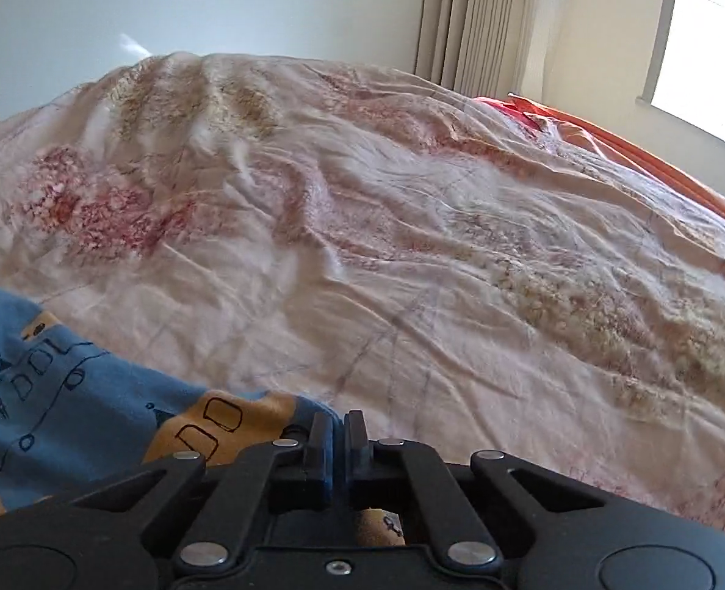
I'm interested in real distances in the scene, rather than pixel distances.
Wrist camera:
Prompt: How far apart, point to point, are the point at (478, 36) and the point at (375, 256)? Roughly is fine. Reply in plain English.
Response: Roughly 244 cm.

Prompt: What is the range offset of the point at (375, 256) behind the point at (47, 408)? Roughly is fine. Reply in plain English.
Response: 15 cm.

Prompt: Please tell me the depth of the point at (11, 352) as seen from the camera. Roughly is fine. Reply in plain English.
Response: Roughly 18 cm from the viewpoint.

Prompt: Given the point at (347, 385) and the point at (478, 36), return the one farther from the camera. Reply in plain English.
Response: It's the point at (478, 36).

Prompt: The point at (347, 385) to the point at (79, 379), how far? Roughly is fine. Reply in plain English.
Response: I get 13 cm.

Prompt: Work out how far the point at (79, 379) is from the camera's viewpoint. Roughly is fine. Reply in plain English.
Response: Somewhere near 18 cm.

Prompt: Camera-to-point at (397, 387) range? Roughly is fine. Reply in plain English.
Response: The point at (397, 387) sits about 22 cm away.

